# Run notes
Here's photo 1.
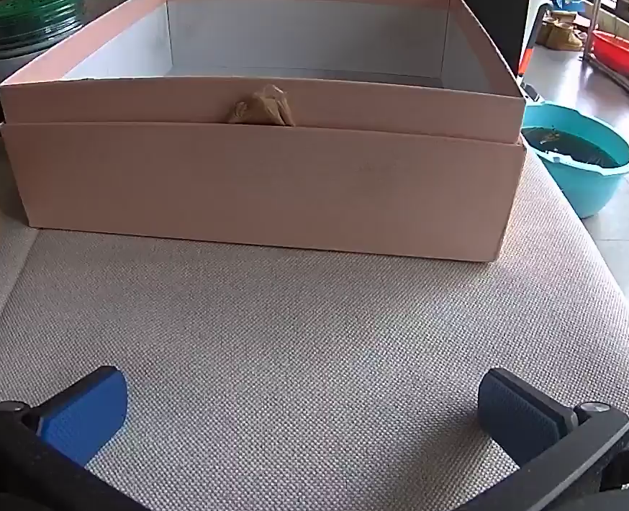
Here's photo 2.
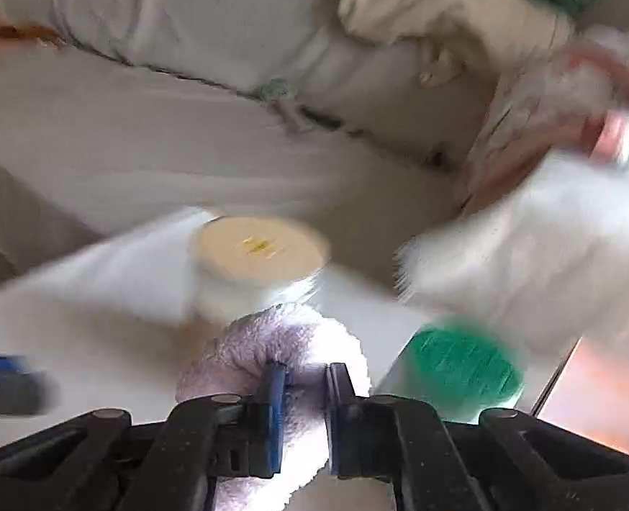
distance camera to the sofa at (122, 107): 94.9 cm
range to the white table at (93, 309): 36.9 cm
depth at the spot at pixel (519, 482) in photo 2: 6.6 cm
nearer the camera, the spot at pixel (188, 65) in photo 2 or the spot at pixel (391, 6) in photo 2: The spot at pixel (391, 6) in photo 2
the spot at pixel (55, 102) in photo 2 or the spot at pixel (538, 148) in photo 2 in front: The spot at pixel (538, 148) in photo 2
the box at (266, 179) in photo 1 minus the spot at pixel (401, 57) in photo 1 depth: -14.5 cm
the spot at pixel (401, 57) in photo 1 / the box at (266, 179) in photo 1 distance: 19.2 cm
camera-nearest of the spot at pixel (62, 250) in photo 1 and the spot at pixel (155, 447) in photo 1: The spot at pixel (155, 447) in photo 1
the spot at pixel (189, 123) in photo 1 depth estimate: 17.6 cm
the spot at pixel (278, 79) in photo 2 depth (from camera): 112.0 cm
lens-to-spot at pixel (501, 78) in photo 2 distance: 77.1 cm
